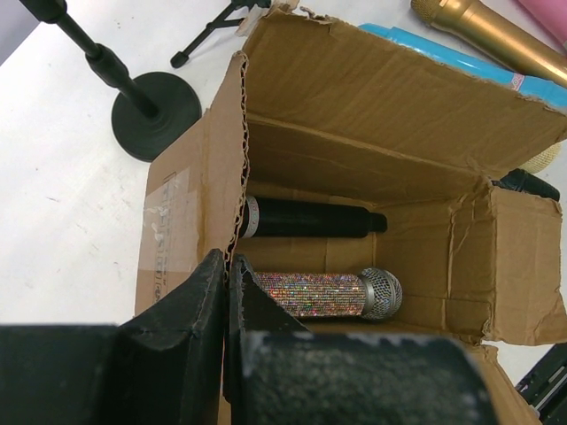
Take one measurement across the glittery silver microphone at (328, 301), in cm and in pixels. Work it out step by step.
Physical span ≈ 3.6 cm
Opposite edges: (328, 274), (328, 317)
Apparent span = 317 − 274 = 43 px
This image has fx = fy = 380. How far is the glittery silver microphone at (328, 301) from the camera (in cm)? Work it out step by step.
Depth = focal length × physical span ÷ apparent span = 380 × 3.6 ÷ 43 = 31.8 cm
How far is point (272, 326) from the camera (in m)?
0.078
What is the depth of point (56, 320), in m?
0.454
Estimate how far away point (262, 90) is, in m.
0.199
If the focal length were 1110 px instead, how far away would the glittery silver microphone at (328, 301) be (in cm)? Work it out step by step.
Depth = focal length × physical span ÷ apparent span = 1110 × 3.6 ÷ 43 = 92.9 cm
